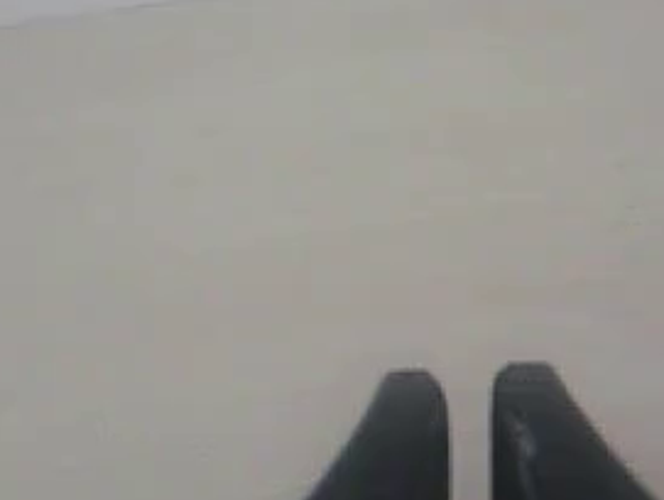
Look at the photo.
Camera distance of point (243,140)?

52.9 cm

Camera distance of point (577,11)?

56.7 cm

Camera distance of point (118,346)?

43.1 cm

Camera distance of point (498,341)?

39.1 cm

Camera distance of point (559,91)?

51.0 cm

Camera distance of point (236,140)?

53.0 cm

